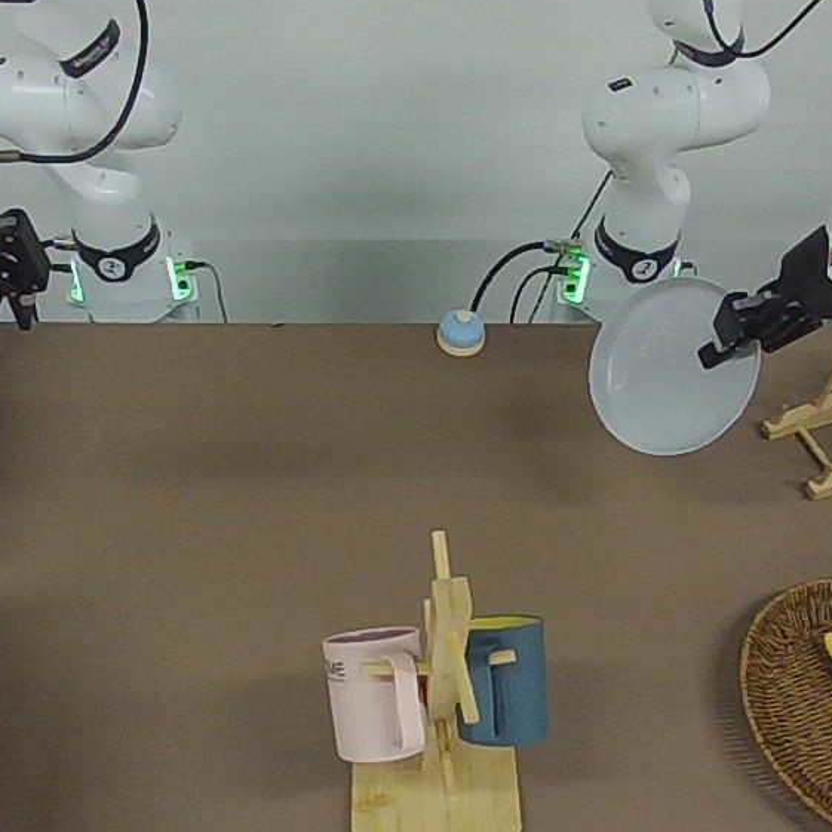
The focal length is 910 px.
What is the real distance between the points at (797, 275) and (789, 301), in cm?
2.9
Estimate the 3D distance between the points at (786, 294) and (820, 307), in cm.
3.1
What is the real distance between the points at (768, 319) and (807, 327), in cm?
7.0
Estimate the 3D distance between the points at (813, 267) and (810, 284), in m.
0.01
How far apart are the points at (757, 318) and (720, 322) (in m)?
0.04
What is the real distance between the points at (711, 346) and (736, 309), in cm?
8.1
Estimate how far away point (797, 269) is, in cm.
80.6
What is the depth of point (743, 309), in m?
0.83
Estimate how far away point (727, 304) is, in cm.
84.1
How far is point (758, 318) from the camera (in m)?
0.85
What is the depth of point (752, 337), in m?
0.87
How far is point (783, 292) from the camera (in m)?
0.82
